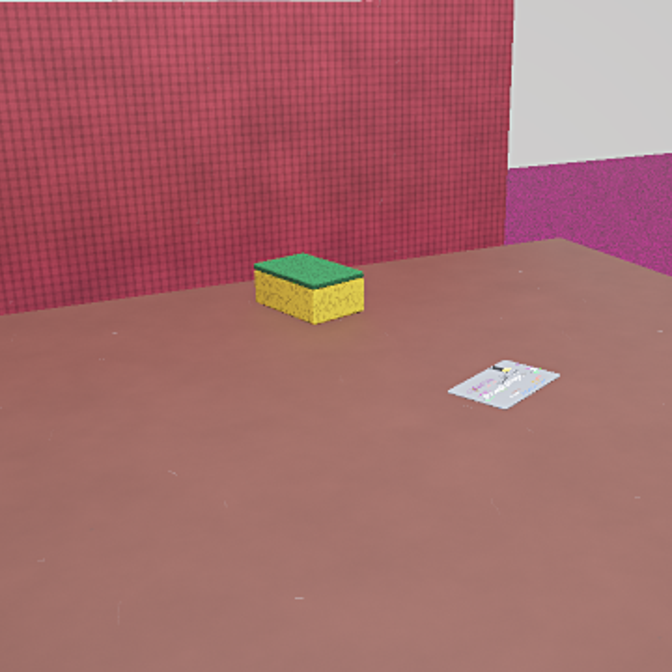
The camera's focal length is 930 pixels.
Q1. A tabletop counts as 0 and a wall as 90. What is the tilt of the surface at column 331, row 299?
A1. 90 deg.

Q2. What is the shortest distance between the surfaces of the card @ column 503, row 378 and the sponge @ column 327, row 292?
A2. 179 mm.

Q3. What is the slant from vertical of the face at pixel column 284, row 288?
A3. 1 deg.

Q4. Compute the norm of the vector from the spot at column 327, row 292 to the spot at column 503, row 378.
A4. 207 mm.

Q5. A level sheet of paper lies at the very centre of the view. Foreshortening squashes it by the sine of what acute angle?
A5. 20 deg.

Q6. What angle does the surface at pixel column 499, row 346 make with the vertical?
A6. 90 deg.

